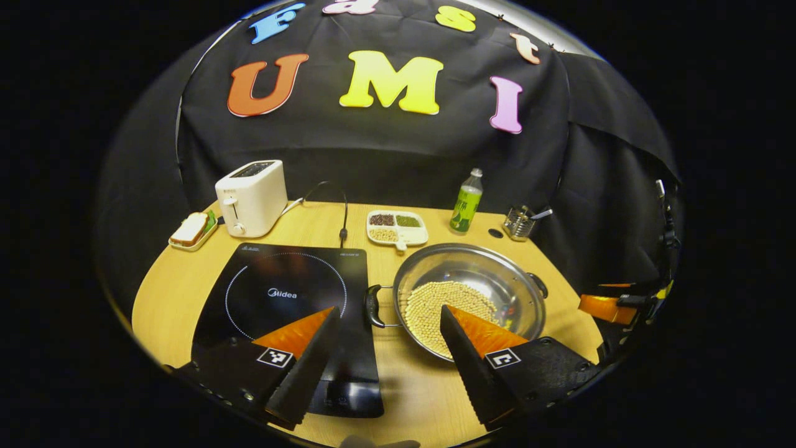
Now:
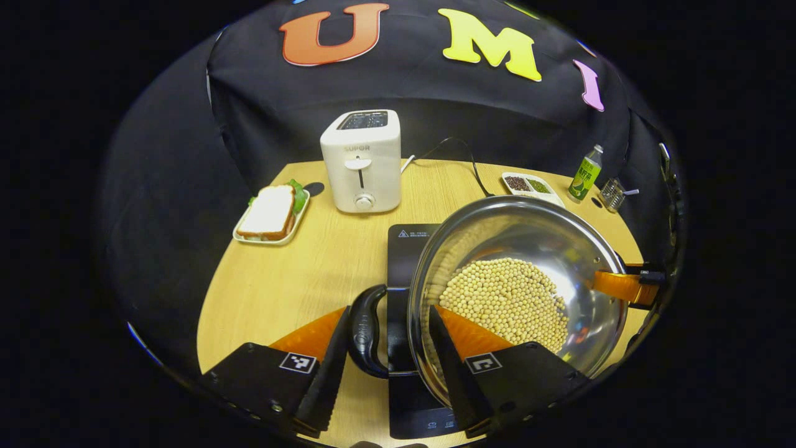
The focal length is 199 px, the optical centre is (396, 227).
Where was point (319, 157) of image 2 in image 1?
hidden
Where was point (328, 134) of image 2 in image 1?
[222, 180]
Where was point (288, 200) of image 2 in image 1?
[202, 223]
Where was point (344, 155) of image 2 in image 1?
[223, 195]
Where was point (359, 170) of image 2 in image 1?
[233, 206]
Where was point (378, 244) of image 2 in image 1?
hidden
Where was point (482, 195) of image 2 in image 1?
[339, 229]
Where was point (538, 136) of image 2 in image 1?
[433, 173]
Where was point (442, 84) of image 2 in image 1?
[332, 134]
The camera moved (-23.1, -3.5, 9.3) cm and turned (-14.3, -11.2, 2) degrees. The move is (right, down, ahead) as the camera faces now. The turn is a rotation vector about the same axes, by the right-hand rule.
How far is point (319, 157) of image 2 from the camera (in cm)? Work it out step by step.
In image 1: hidden, so can't triangulate
Estimated depth: about 51.6 cm
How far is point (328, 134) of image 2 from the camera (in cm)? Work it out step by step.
In image 1: (222, 180)
Lens distortion: too large to triangulate
Estimated depth: about 23.5 cm
